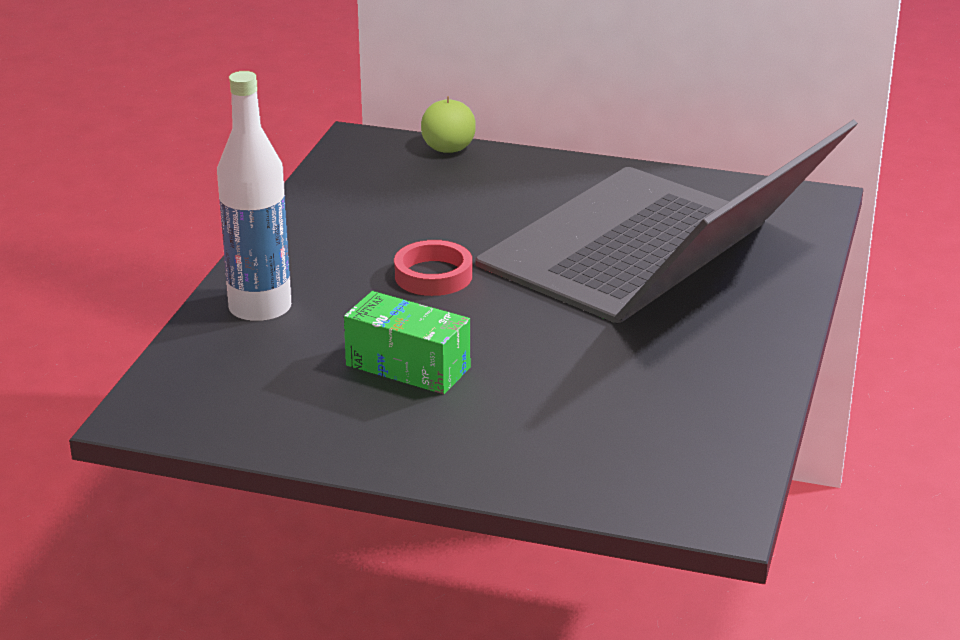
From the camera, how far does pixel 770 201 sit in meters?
2.297

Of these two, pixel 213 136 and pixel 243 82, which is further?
pixel 213 136

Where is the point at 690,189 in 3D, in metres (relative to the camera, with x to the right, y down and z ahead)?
(0.282, -0.175, 2.487)

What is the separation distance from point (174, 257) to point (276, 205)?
4.805 feet

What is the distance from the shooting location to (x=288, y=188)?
251.9 cm

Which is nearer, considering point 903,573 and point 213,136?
point 903,573

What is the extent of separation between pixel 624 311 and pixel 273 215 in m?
0.428

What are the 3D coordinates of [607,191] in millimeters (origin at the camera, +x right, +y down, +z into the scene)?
(171, -172, 2483)

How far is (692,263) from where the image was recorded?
2.254 meters

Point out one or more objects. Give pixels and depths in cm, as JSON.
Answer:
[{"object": "laptop", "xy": [638, 234], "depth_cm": 237.9}]

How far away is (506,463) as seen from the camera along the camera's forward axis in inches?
77.83

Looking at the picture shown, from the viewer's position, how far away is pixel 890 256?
3.579 m

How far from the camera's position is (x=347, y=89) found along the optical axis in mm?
4245

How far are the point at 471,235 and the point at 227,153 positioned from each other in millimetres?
397

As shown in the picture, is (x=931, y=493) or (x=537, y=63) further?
(x=931, y=493)

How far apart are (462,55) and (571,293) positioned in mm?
625

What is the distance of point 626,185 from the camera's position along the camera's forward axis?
2.497 metres

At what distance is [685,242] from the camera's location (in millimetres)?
2092
